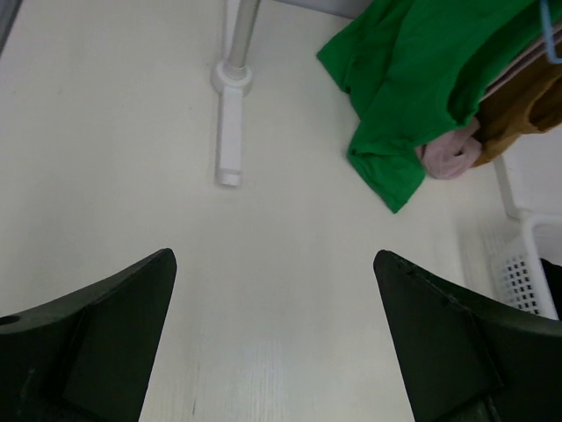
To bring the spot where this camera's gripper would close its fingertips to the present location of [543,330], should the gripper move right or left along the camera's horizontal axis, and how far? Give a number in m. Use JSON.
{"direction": "right", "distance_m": 0.051}

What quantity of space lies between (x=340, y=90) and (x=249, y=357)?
44.6 centimetres

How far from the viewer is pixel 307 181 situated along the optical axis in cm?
50.2

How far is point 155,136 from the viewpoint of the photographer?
467mm

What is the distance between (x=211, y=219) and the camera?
0.443 meters

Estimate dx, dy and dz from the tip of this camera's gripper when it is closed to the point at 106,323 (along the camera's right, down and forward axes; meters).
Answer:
(-0.044, 0.009, -0.060)

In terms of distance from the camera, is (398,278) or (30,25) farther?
(30,25)

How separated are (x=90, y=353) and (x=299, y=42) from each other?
24.84 inches

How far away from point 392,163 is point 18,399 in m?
0.526

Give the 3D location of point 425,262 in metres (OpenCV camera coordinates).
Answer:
(0.211, 0.071, 0.503)

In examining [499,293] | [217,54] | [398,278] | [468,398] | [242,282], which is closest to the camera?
[468,398]

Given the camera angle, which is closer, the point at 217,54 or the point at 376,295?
the point at 376,295

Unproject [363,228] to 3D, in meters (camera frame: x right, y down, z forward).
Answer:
(0.117, 0.020, 0.497)

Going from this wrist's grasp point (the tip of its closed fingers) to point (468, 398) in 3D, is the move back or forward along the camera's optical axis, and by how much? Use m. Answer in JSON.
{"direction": "back", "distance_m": 0.071}

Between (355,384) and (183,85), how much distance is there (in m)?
0.473

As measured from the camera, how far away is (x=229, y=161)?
1.501 ft

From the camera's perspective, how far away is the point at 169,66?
51.5 centimetres

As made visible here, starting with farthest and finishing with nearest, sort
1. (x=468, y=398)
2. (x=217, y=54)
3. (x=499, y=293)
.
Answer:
(x=217, y=54), (x=499, y=293), (x=468, y=398)

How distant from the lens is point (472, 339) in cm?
7.6

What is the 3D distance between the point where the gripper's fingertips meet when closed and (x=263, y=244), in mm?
301

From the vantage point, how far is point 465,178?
587mm

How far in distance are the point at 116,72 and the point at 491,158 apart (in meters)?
0.604

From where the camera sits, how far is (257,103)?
1.745 ft

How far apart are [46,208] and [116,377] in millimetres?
382

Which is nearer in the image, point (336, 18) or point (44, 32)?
point (44, 32)

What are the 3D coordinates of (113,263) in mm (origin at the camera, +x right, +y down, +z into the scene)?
(-195, 57, 393)

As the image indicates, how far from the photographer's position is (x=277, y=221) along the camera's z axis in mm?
465
